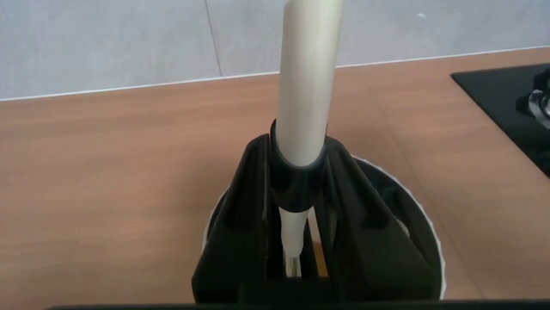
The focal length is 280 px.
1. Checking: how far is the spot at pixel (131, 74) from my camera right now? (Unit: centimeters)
64.8 centimeters
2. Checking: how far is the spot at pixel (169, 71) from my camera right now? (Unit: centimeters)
65.3 centimeters
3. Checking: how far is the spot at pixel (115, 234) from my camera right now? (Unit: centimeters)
39.2 centimeters
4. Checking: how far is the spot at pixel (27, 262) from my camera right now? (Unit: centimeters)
36.5 centimeters
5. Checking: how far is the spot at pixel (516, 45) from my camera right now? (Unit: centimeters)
73.6 centimeters
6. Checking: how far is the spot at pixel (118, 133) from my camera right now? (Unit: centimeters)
52.9 centimeters
